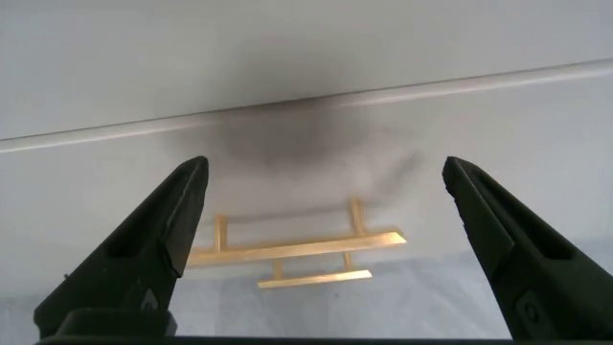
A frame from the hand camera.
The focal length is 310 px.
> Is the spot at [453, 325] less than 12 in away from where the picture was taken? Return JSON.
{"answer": false}
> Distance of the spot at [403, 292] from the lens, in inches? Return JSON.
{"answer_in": 23.8}
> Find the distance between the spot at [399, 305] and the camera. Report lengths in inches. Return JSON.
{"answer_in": 23.5}
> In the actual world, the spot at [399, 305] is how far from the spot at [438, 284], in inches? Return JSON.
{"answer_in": 3.3}
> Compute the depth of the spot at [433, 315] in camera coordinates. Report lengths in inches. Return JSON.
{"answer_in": 22.9}
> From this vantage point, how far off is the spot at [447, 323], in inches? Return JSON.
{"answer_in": 22.6}
